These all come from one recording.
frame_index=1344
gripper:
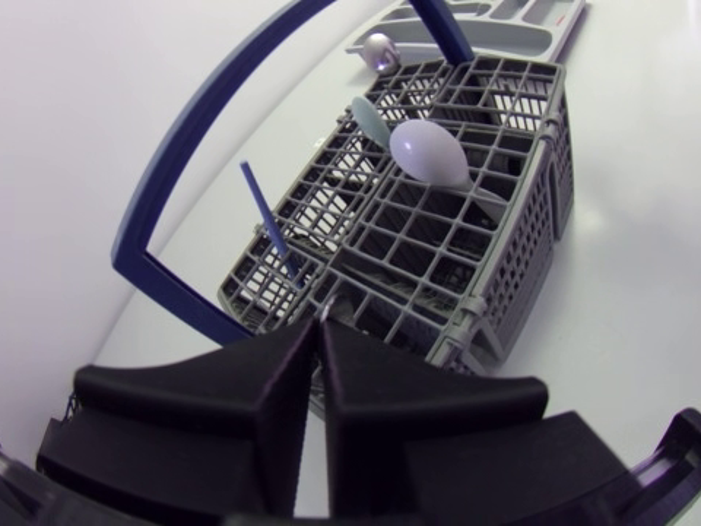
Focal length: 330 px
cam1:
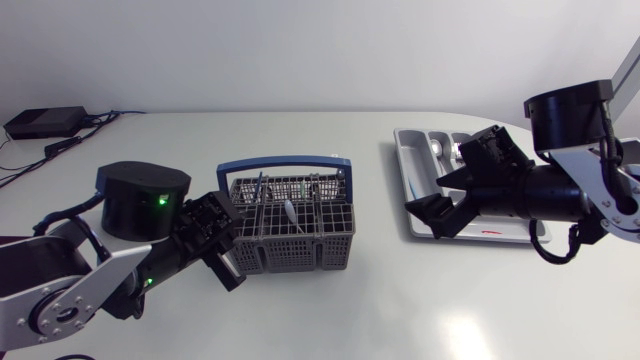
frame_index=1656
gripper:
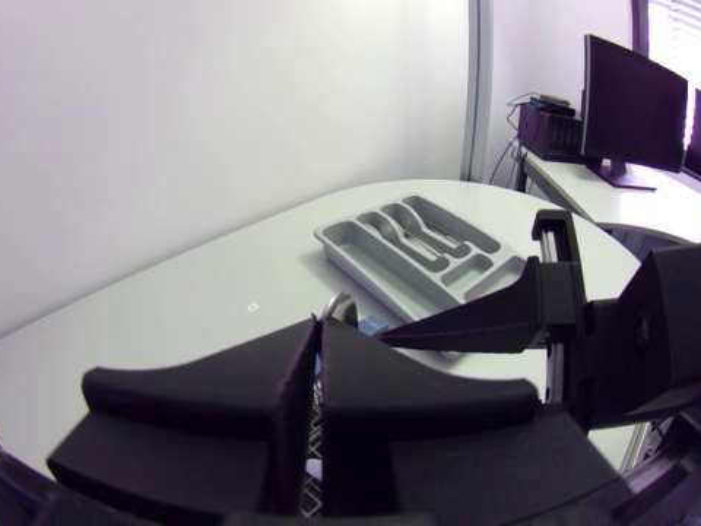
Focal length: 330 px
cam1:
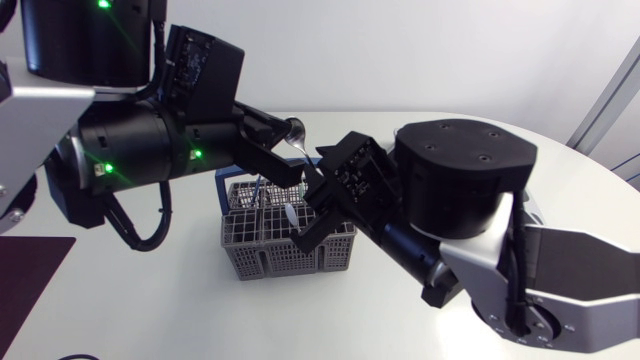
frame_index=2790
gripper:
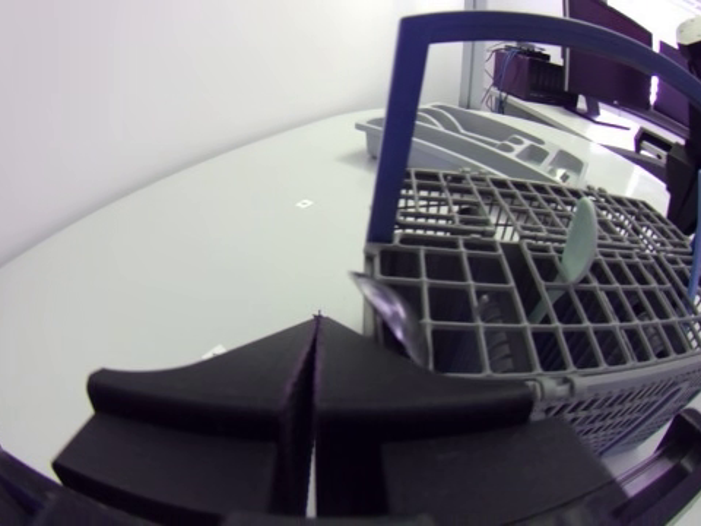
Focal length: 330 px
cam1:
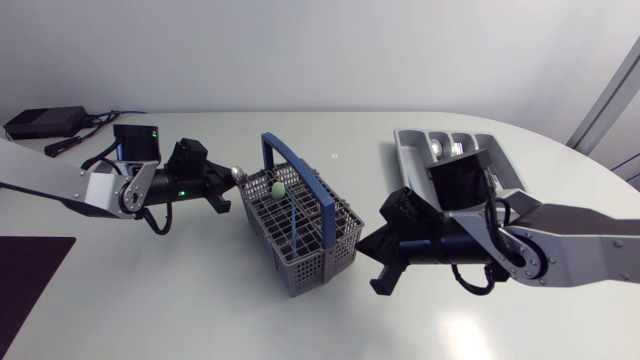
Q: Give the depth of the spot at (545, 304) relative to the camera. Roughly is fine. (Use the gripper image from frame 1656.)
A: 117 mm
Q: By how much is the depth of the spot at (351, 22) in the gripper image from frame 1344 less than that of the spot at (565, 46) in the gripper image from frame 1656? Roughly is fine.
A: 727 mm
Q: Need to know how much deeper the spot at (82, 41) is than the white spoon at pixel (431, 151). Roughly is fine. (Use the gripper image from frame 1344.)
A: 228 mm
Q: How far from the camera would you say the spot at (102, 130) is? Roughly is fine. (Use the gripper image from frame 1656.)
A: 461 mm
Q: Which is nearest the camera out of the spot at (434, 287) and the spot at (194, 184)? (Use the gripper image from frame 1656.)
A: the spot at (434, 287)
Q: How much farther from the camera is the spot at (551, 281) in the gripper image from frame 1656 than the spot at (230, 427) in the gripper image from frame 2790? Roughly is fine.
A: 86 mm
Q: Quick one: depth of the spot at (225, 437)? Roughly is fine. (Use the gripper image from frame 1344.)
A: 41 mm
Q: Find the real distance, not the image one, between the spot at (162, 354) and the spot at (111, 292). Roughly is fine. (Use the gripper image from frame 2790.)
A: 111 mm
